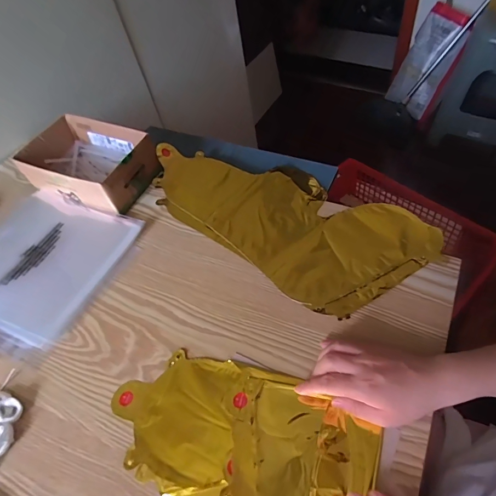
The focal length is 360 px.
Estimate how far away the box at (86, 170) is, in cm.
58.1
